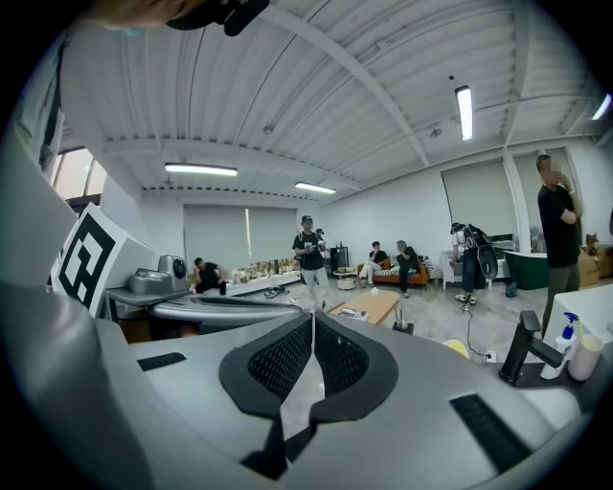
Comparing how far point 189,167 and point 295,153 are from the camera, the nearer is point 189,167.
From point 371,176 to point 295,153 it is 2.19 metres.
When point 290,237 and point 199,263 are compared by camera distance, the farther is point 290,237.
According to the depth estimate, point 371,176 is 3.47 metres from the camera.
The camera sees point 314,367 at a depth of 1.10 metres.
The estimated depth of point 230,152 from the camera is 1.84 metres.
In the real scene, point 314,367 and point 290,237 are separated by 3.85 metres, point to point.
